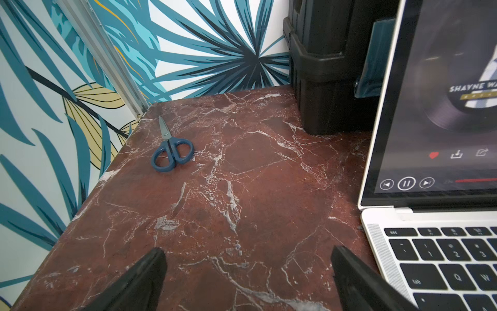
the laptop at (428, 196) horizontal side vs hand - Right.
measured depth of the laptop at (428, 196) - 16.7 centimetres.
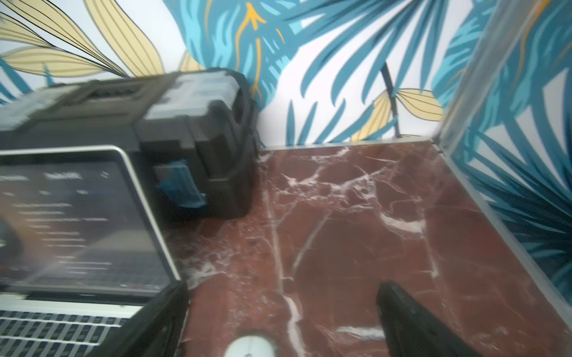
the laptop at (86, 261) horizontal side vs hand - Left.
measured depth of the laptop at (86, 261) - 24.9 centimetres.
